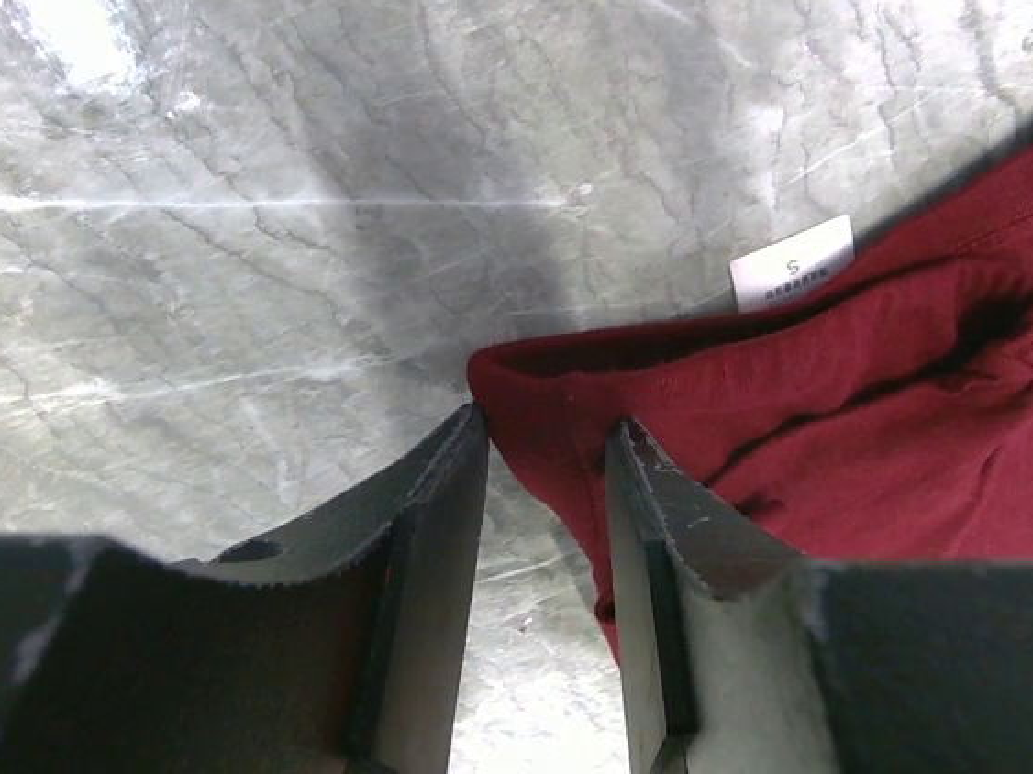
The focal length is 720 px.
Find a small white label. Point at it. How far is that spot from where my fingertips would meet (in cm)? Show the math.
Where the fingertips would meet: pixel (544, 424), depth ≈ 14.9 cm
Small white label: pixel (778, 274), depth ≈ 16.6 cm
Forward = object depth - fingertip depth = 16.6 - 14.9 = 1.7 cm
Right of the fingertips ≈ 5.3 cm
Down from the fingertips ≈ -3.3 cm
Total distance = sqrt(forward^2 + right^2 + down^2) = sqrt(1.7^2 + 5.3^2 + (-3.3)^2) = 6.5 cm
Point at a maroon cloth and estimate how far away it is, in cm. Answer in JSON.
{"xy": [956, 402], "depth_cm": 18.8}
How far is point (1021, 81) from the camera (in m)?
0.158
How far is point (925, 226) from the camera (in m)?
0.166
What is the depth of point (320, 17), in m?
0.113
